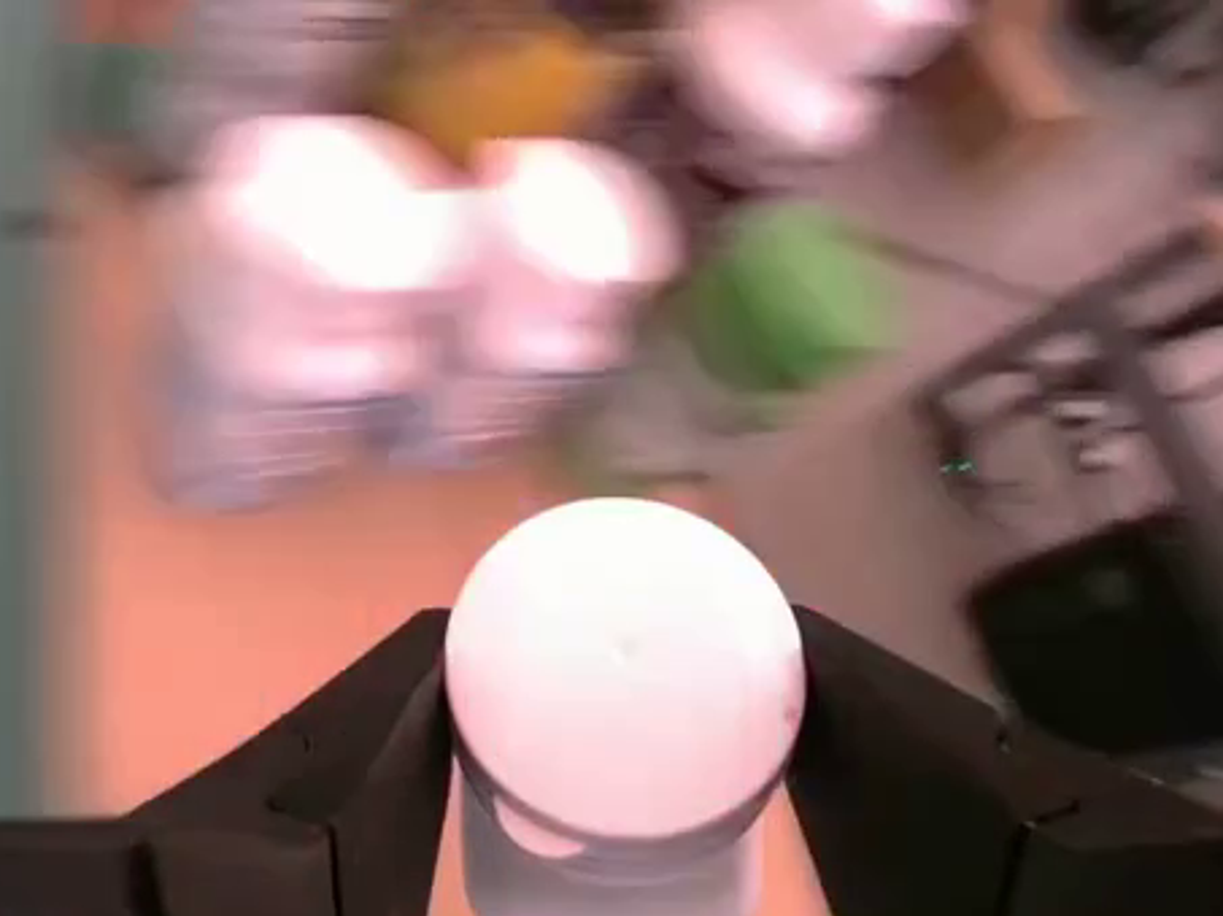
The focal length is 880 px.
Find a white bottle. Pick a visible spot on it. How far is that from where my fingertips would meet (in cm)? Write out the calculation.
Where the fingertips would meet: pixel (606, 638), depth ≈ 10.9 cm
White bottle: pixel (576, 220), depth ≈ 19.0 cm
Forward = object depth - fingertip depth = 19.0 - 10.9 = 8.1 cm
Right of the fingertips ≈ 0.1 cm
Down from the fingertips ≈ -7.7 cm
Total distance = √(forward² + right² + down²) = √(8.1² + 0.1² + (-7.7)²) = 11.2 cm
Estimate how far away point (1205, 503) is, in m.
1.965
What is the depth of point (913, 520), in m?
2.244
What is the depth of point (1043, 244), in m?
3.668
